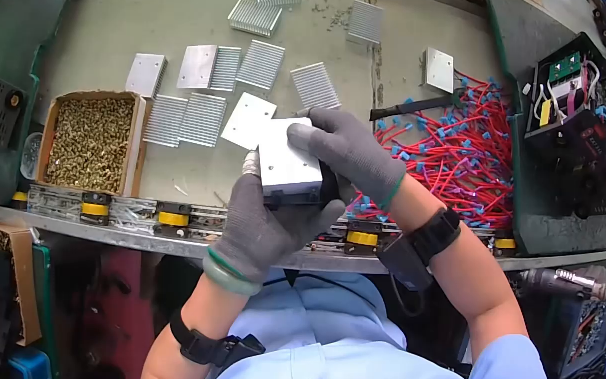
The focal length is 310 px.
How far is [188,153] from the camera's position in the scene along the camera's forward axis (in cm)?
48.4

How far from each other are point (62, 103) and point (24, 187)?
7.49 inches

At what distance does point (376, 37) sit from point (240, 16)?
25.6 centimetres

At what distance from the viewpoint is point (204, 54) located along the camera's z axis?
47.4cm

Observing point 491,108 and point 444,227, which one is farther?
point 491,108

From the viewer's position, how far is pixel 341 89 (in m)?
0.52

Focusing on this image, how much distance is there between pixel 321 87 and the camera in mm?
502

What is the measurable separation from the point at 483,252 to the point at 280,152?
248 mm

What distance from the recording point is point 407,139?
1.725 ft

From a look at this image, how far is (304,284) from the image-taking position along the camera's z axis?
1.672 ft

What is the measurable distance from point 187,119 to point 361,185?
320 mm

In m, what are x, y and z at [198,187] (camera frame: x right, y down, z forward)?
(-0.172, -0.003, 0.485)

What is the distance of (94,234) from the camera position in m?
0.38

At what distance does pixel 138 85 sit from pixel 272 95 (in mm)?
245

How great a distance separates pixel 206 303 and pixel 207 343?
4.6 cm

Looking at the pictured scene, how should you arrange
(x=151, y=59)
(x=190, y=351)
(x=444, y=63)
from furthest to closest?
(x=444, y=63)
(x=151, y=59)
(x=190, y=351)

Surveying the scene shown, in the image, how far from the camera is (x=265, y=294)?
0.47 m

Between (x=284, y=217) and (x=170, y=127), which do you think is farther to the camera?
(x=170, y=127)

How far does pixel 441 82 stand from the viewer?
20.32 inches

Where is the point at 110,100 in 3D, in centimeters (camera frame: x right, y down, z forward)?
(-34.4, -16.4, 45.8)

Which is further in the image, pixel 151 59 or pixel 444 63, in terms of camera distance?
pixel 444 63

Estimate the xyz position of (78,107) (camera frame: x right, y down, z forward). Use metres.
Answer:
(-0.420, -0.156, 0.450)

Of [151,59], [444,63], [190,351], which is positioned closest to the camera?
[190,351]
